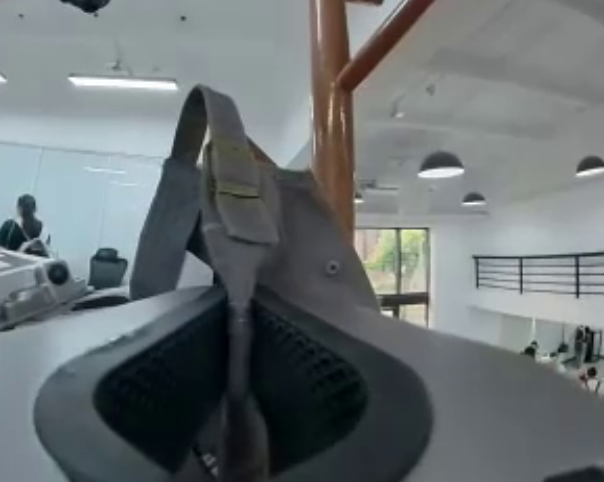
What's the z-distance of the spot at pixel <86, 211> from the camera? 11.5 feet
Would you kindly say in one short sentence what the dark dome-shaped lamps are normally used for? They are normally used to light up a room.
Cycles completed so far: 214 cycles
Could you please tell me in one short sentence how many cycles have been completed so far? So far, 214 cycles have been completed.
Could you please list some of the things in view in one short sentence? I can see a grey fabric item with a strap, a brown pole with a branch, an office chair, a window and a black railing.
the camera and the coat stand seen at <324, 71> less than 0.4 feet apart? No
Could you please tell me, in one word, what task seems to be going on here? Hanging
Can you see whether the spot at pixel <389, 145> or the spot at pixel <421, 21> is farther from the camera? The spot at pixel <389, 145>
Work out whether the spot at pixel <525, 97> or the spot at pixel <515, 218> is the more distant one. The spot at pixel <515, 218>
